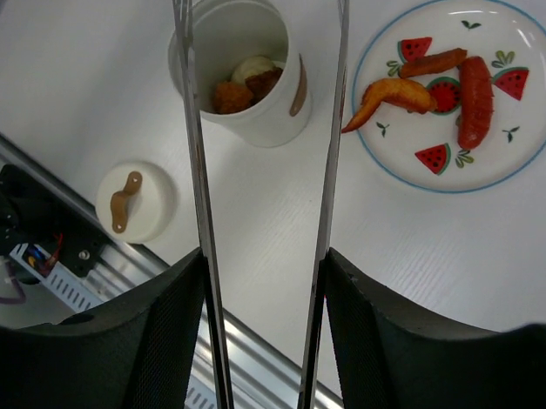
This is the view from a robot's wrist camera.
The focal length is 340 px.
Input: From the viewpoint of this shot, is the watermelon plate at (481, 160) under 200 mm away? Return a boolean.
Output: false
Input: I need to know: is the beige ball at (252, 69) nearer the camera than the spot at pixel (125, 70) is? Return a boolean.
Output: true
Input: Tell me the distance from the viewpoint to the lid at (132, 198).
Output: around 42.8 cm
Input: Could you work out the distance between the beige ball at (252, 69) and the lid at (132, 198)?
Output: around 21.7 cm
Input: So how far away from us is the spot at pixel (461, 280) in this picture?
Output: around 37.3 cm
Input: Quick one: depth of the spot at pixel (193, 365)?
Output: around 43.8 cm
